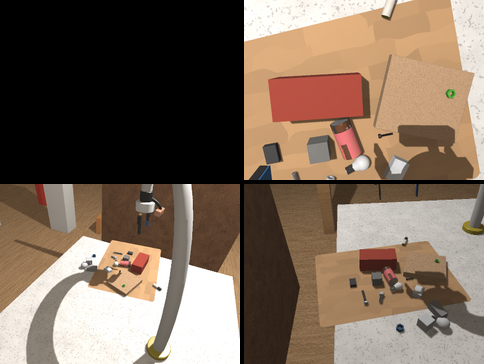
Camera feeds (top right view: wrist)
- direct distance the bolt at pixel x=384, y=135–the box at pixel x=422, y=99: 88 millimeters
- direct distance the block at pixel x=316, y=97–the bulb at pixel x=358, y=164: 137 millimeters
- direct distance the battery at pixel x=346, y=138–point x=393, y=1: 226 millimeters
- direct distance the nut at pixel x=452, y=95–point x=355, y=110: 163 millimeters
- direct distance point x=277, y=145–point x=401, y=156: 216 millimeters
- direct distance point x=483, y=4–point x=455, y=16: 51 millimeters
